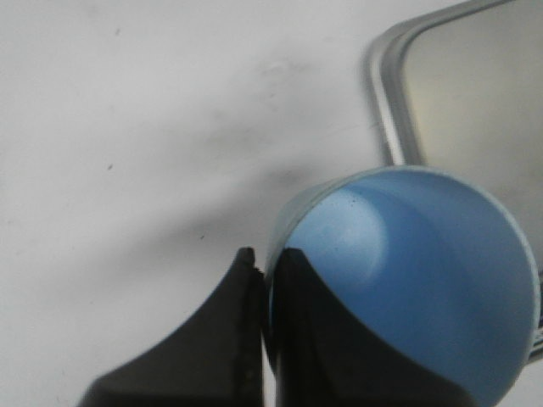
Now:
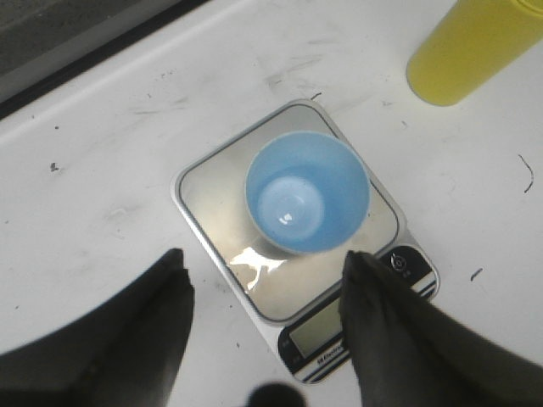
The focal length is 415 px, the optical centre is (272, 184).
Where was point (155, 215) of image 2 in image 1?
[328, 88]
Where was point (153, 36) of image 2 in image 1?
out of view
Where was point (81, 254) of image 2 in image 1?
[213, 115]
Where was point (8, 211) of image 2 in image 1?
[120, 19]
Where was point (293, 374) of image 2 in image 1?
hidden
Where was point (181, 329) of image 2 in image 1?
on the gripper
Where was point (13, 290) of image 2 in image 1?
[110, 139]
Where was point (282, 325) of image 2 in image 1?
hidden
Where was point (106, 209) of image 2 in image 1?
[261, 59]
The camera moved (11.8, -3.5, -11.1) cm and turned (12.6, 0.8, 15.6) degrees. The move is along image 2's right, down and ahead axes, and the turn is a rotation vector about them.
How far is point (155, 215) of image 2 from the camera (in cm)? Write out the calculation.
Match in image 1: (328, 88)
Lens distortion: small
Without the rotation = (328, 88) rotated by (-12.6, -0.8, -15.6) degrees = (306, 170)
Shift in x = 306 − 155 = 151 px
Pixels from centre = 306 − 272 = 34 px
Depth = (focal length × move right − pixels from centre × move ahead) / shift = (415 × 11.8 − 34 × (-11.1)) / 151 = (4897 − (-377.4)) / 151 = 5274.4 / 151 = 34.9 cm
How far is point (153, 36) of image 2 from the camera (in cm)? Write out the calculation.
Match in image 1: out of view, so can't triangulate
Estimated depth ≈ 38.8 cm
